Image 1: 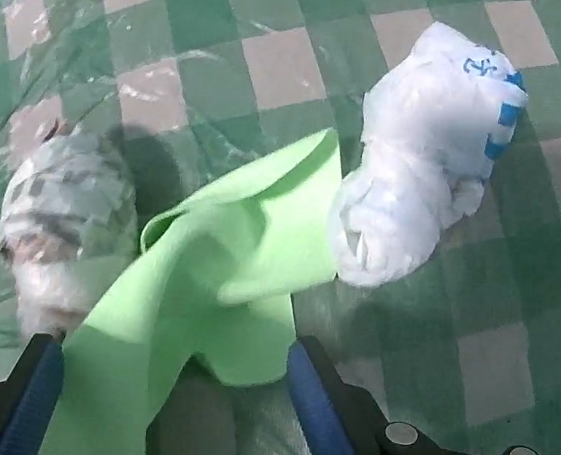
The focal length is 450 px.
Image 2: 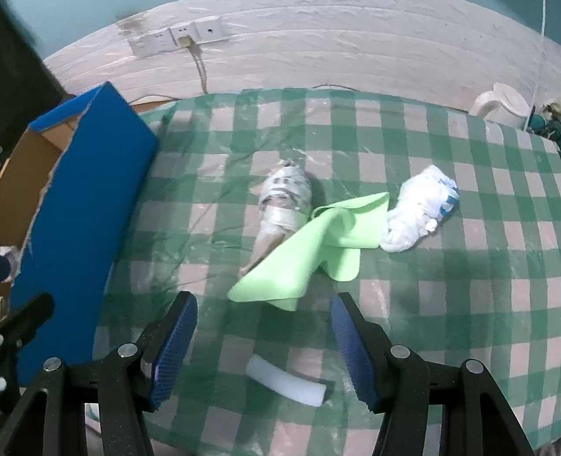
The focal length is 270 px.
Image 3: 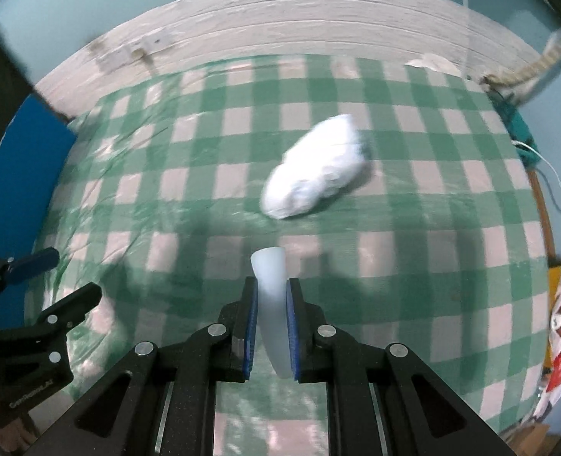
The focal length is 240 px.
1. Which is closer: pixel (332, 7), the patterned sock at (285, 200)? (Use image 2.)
the patterned sock at (285, 200)
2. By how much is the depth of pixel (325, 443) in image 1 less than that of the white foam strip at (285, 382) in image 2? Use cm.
10.6cm
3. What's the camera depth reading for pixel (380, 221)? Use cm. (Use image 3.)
17.4cm
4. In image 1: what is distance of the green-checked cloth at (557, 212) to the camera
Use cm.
16.2cm
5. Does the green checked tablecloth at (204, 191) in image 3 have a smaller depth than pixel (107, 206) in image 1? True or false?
false
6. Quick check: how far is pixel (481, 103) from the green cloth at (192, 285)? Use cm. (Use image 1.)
10.8cm
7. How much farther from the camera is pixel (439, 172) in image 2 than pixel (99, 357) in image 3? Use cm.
8.4cm
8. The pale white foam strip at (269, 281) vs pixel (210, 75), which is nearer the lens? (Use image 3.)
the pale white foam strip at (269, 281)
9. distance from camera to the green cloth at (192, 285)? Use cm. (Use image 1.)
14.2cm
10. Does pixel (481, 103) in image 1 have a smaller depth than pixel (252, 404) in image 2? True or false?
true
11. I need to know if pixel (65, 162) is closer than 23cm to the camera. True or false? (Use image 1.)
true
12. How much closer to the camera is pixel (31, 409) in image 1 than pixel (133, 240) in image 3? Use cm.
11.0cm
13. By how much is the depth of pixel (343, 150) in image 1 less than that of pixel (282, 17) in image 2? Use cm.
37.7cm
